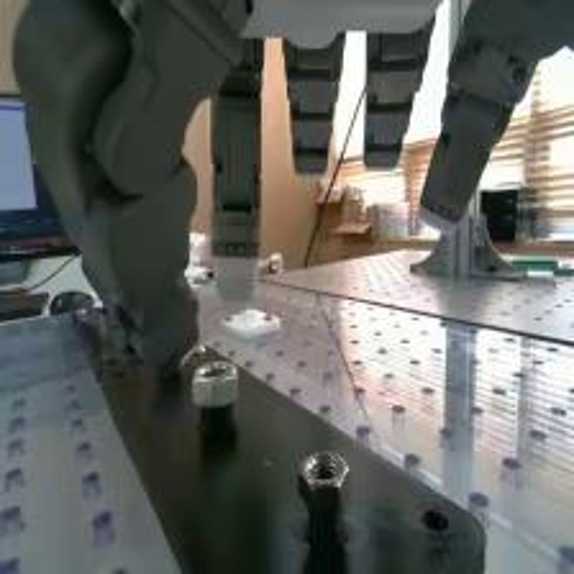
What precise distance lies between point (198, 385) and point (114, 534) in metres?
0.048

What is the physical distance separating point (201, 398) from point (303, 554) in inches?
2.67

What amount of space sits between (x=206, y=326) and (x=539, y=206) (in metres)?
2.441

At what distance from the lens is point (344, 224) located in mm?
3262

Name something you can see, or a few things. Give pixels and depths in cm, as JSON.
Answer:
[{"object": "smaller nut", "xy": [321, 472], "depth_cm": 9.7}, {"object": "larger nut", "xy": [216, 385], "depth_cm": 14.0}]

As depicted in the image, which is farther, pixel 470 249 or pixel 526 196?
pixel 526 196

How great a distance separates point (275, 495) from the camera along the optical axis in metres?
0.111

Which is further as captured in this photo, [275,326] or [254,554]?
[275,326]

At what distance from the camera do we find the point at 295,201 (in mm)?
3234

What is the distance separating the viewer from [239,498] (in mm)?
111

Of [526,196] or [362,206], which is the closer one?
[526,196]

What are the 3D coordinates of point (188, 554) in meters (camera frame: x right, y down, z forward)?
(-0.028, 0.055, 0.094)

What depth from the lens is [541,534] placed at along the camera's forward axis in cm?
10.0

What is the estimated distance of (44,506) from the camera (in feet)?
0.407

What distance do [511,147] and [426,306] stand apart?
2405mm

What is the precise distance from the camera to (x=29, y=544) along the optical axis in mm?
109

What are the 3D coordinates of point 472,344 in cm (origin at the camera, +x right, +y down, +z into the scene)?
(12.3, 3.0, 23.7)

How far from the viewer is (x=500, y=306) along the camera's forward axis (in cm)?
32.0
